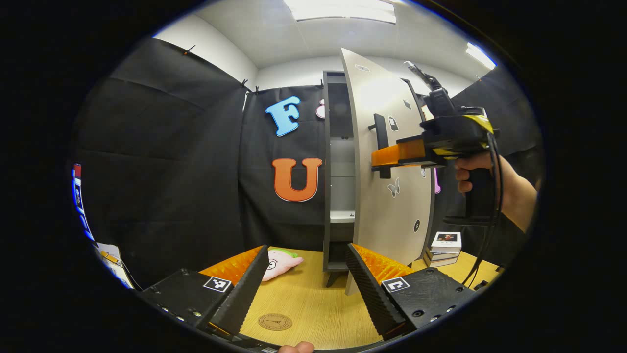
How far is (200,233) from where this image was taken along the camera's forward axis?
0.640 m

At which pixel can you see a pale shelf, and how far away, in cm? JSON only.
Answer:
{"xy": [342, 218], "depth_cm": 43.2}

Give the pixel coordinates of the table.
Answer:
(313, 299)

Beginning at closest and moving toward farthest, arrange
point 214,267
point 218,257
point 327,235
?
point 214,267 < point 327,235 < point 218,257

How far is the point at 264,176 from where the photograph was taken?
3.080 ft

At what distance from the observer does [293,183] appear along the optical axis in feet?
3.015

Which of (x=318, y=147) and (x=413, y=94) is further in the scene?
(x=318, y=147)

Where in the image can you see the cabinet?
(331, 145)

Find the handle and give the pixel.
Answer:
[380, 132]

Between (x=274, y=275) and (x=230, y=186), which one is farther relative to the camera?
(x=230, y=186)

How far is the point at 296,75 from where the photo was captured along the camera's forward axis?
59.30 inches

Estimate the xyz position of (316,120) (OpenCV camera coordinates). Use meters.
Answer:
(0.032, -0.443, 0.998)

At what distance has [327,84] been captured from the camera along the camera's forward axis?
47.8 centimetres

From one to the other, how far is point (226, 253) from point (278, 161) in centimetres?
74.1

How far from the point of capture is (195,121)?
62.6 centimetres

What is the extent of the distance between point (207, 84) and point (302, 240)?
1226 millimetres

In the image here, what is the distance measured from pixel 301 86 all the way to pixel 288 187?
930 mm

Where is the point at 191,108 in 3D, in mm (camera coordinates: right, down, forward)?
(-644, -425, 575)

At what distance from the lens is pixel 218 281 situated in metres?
0.062

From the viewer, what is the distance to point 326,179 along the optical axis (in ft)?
1.464

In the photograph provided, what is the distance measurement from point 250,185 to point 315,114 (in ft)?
2.259
